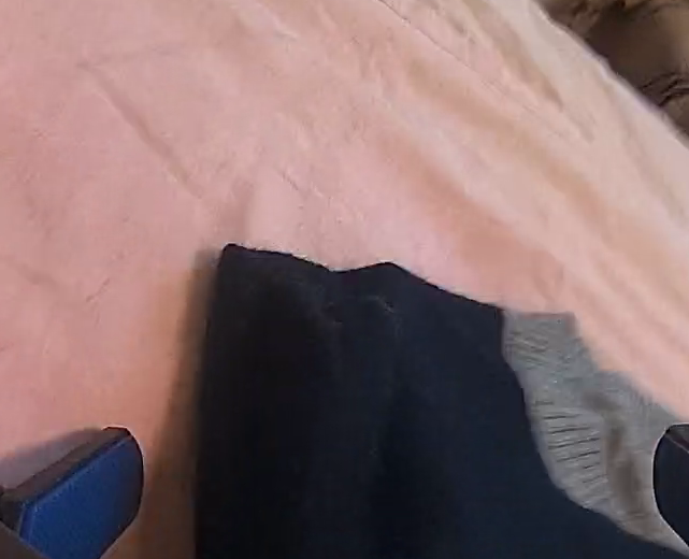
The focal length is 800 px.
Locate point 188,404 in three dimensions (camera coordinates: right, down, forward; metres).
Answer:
(-0.033, 0.026, 0.166)

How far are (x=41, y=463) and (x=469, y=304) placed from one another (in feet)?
0.456

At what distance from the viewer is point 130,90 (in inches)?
8.08

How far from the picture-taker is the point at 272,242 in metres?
0.209

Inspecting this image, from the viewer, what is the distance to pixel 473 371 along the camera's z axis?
215 millimetres

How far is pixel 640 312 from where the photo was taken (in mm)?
320

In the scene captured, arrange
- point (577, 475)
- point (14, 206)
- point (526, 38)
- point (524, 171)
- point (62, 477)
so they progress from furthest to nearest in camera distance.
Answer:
point (526, 38)
point (524, 171)
point (577, 475)
point (14, 206)
point (62, 477)

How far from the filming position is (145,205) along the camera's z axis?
0.188 meters

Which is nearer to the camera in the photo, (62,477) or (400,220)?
(62,477)

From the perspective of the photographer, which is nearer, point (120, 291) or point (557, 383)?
point (120, 291)

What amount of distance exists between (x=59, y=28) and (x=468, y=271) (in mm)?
146

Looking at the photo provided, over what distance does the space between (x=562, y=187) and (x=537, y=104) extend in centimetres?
5.5

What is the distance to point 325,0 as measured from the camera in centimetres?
29.9

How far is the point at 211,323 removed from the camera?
17.3 cm

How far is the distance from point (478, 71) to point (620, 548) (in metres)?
0.223

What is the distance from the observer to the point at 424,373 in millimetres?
198

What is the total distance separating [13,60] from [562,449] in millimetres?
181

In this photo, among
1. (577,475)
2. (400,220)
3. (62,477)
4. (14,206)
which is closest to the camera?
(62,477)

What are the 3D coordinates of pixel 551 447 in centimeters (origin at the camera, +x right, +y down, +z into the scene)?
(5.7, 4.7, 21.7)

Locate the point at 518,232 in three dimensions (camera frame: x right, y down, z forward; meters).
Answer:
(0.064, -0.017, 0.291)

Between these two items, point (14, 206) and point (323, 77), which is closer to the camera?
point (14, 206)

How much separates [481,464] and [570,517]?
3.4 cm

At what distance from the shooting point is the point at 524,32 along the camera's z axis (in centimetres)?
42.2
